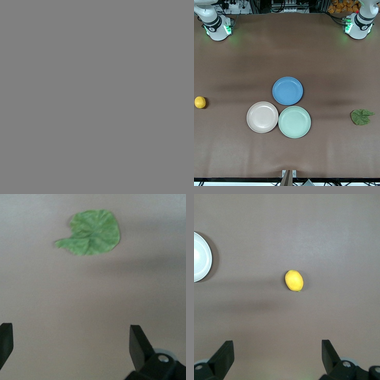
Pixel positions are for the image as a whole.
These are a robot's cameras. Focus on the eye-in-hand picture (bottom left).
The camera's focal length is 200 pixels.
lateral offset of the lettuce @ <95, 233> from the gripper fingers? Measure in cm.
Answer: Right by 3.6 centimeters.
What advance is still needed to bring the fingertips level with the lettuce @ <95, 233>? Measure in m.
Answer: Approximately 0.298 meters.
